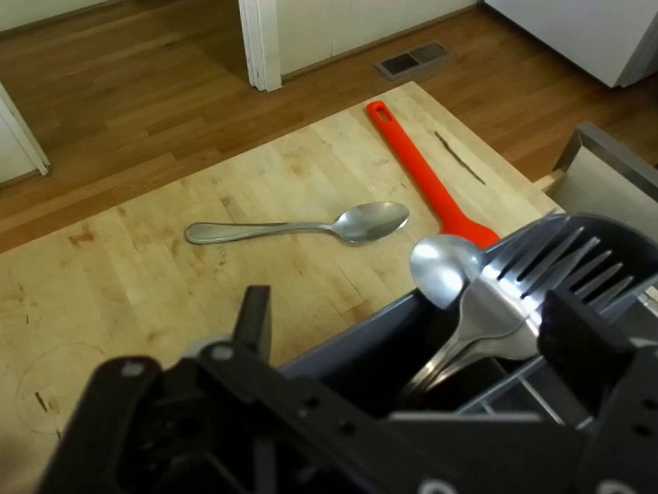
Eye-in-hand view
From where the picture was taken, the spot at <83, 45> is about 2.14 metres away.
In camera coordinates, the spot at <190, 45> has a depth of 2.15 metres.
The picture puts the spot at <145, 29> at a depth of 2.22 metres.
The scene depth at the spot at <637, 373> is 0.11 metres.
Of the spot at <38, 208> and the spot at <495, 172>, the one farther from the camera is the spot at <38, 208>.
